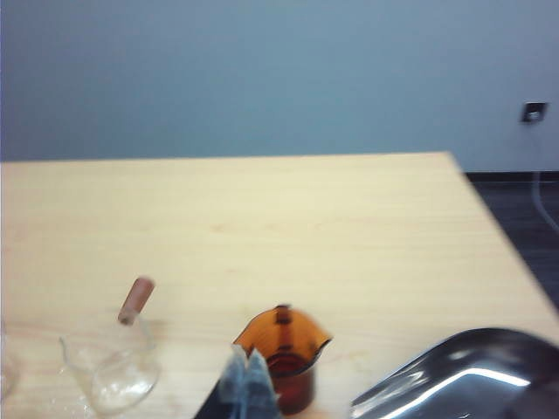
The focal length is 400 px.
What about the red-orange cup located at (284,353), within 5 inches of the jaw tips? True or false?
False
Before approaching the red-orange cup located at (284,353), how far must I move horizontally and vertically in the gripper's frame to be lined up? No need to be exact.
The gripper should go 1 centimetre right and 20 centimetres down.
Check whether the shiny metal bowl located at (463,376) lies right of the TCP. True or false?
True
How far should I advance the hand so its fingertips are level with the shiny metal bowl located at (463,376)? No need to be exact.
It's 12 centimetres.
